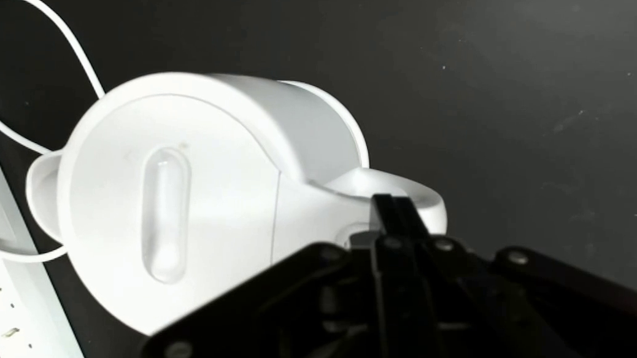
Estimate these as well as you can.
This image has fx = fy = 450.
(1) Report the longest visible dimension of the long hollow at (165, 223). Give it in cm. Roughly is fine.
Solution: About 6 cm.
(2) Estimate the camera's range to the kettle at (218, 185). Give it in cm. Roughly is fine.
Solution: About 19 cm.
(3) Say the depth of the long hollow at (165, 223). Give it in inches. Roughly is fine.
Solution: About 8 in.
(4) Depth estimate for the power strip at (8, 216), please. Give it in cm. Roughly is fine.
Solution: About 43 cm.
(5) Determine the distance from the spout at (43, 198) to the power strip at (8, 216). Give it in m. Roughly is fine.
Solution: About 0.26 m.
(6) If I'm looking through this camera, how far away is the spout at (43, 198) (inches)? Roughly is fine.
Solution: About 9 in.
